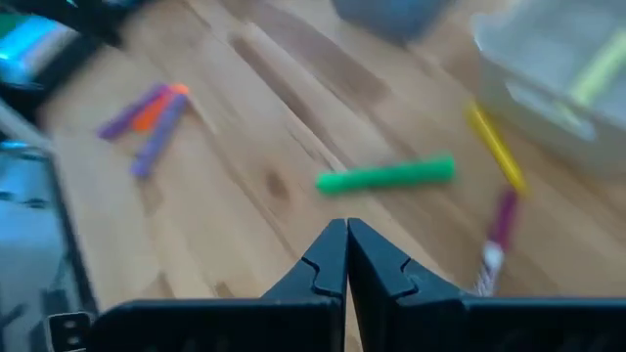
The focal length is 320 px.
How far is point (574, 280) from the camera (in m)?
0.218
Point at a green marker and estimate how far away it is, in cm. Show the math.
Position in the image: (431, 170)
Opposite edges: (317, 187), (454, 167)
Size in the image = √((454 - 317)² + (187 - 167)²) = 138 px
Physical size ≈ 11.8 cm
Distance from the camera = focal length · physical size / size in the image = 320 · 11.8 / 138 = 27.4 cm
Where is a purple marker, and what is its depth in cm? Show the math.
Position in the image: (149, 154)
Opposite edges: (137, 175), (182, 94)
Size in the image = √((182 - 137)² + (175 - 94)²) = 93 px
Physical size ≈ 11.9 cm
Distance from the camera = focal length · physical size / size in the image = 320 · 11.9 / 93 = 40.9 cm
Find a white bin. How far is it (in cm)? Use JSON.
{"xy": [542, 43], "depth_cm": 27.4}
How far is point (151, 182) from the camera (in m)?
0.395
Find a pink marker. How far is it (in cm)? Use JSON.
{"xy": [496, 245], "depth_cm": 23.5}
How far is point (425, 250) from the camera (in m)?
0.258
